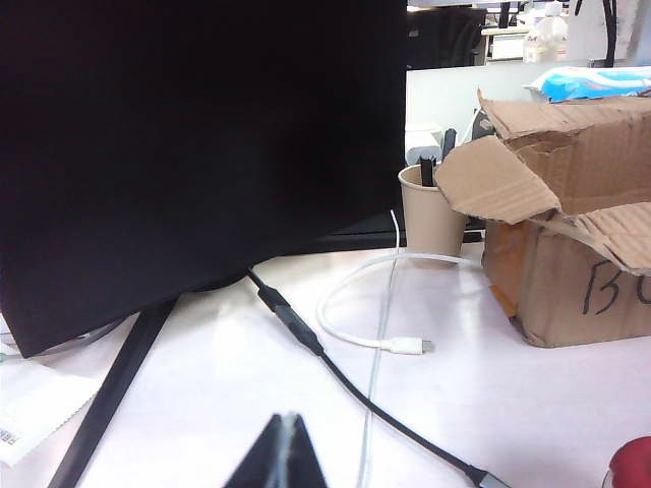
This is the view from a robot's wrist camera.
- Along the gripper's pointing direction, how far is the fingertip plane from the box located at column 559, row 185 in centimeters? Use a full sentence.
- Measured along the approach axis, the fingertips are short of the box by 30.4 cm.
- Left or right: where is the box relative to the jaws? Use a full sentence.
- The lateral correction needed for the box is to the right.
